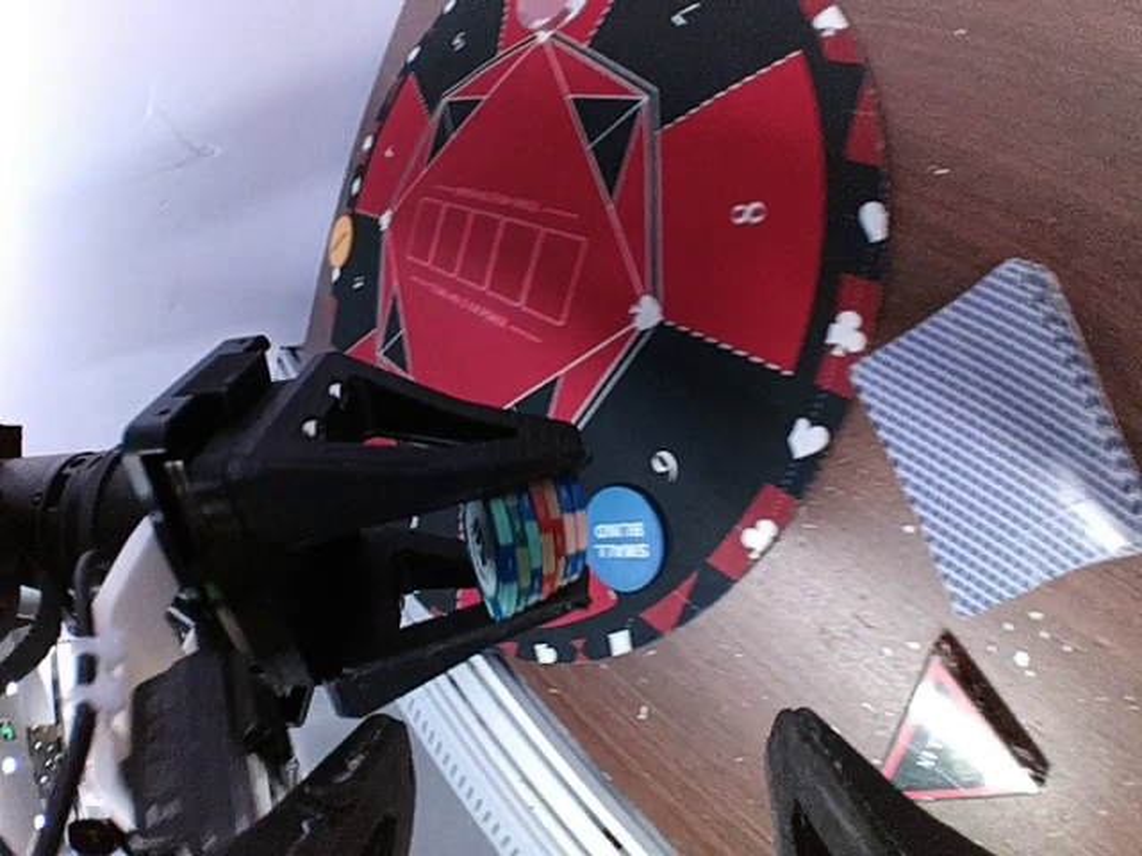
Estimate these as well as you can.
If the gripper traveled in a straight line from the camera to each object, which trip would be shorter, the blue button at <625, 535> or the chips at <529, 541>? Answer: the chips
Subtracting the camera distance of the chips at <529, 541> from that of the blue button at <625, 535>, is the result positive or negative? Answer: positive
